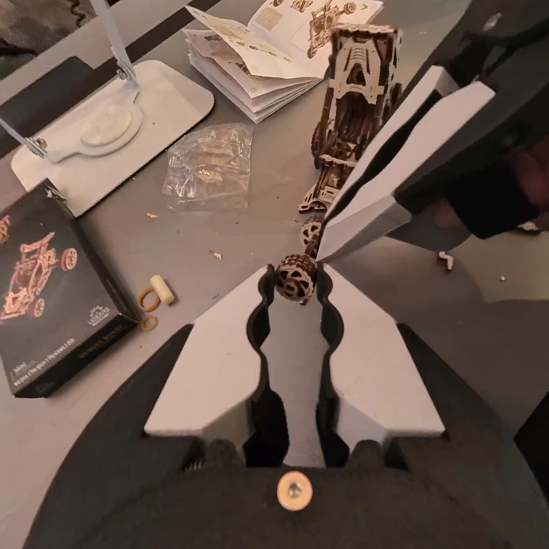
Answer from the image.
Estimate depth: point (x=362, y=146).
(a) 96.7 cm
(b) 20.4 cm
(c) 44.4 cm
b
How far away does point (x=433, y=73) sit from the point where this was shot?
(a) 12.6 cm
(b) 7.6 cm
a
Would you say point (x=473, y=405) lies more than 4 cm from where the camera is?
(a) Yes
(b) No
a
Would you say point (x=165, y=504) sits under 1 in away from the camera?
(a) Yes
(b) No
b
